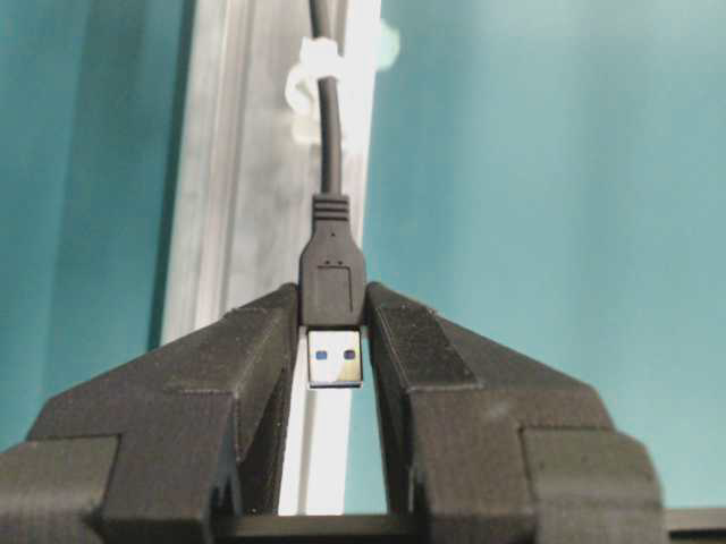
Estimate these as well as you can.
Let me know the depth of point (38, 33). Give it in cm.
Depth: 25.6 cm.
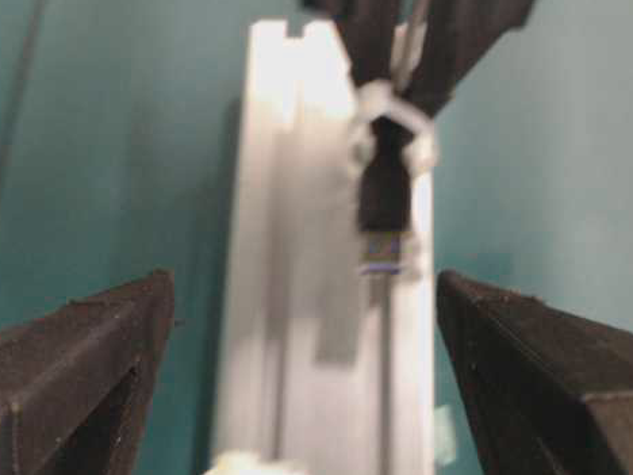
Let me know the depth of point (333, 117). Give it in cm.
Depth: 28.0 cm.
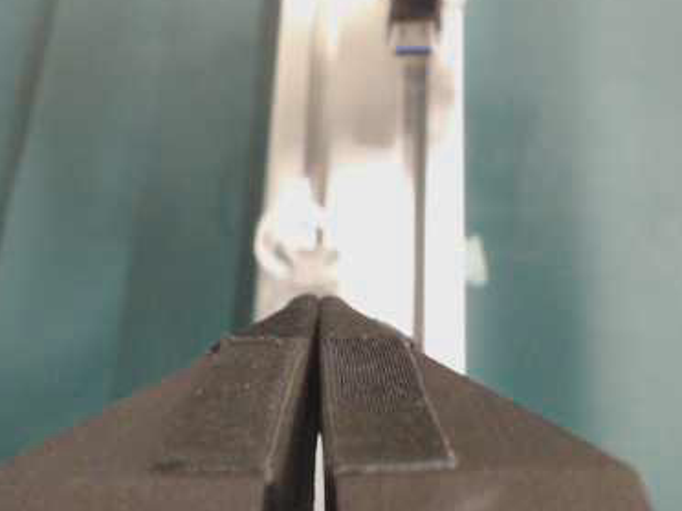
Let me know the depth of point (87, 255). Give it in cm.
Depth: 36.5 cm.
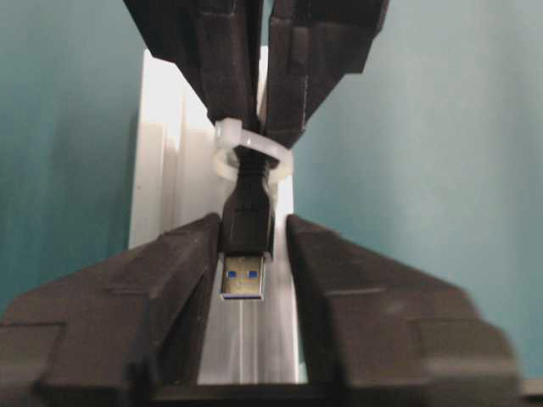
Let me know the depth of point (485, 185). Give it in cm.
Depth: 21.9 cm.
